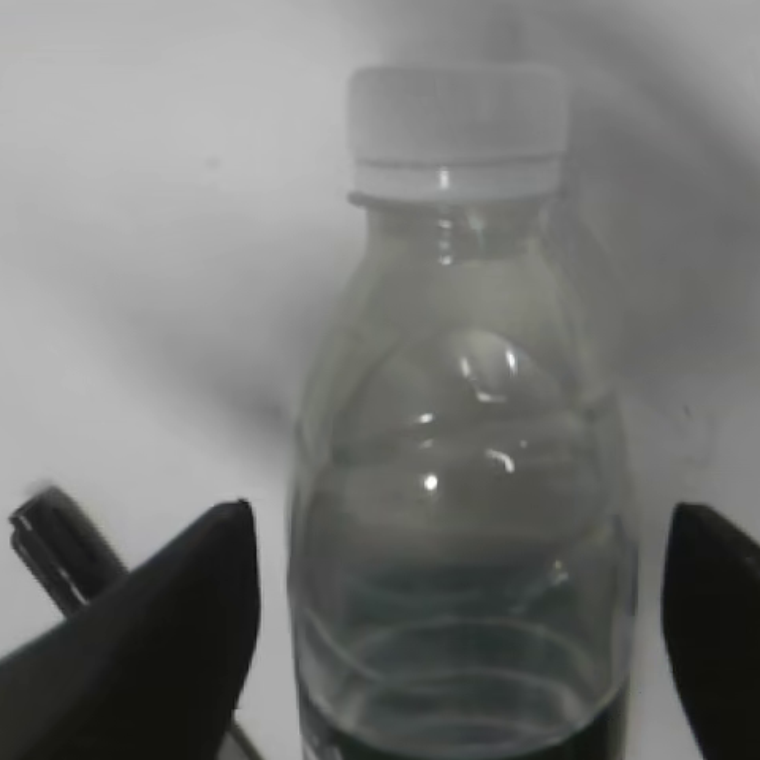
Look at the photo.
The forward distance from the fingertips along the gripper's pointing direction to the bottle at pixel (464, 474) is 0.035 meters.
